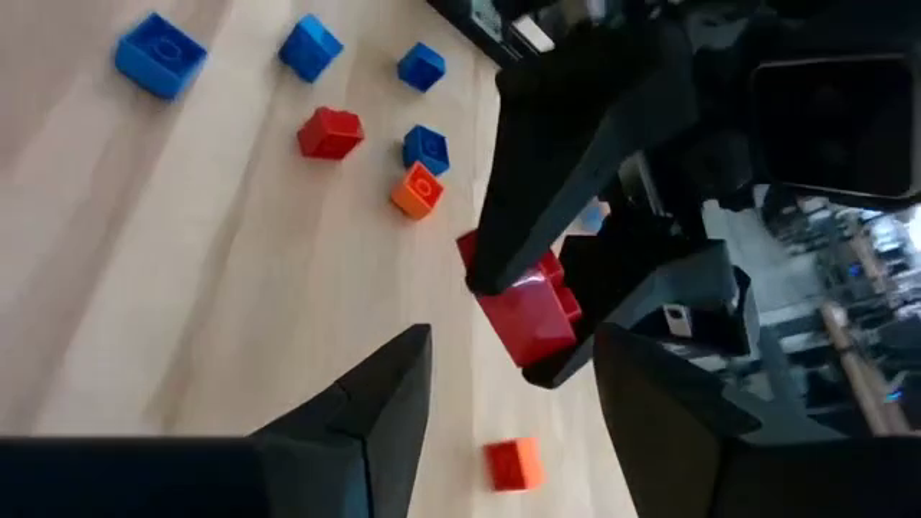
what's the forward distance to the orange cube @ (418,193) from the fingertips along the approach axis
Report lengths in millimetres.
254
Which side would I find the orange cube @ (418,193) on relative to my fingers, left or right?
left
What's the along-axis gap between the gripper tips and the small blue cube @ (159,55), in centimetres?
17.0
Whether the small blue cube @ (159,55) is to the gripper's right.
no
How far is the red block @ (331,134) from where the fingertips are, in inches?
9.3
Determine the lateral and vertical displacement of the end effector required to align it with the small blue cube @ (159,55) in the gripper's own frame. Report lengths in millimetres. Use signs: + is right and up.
-171, 72
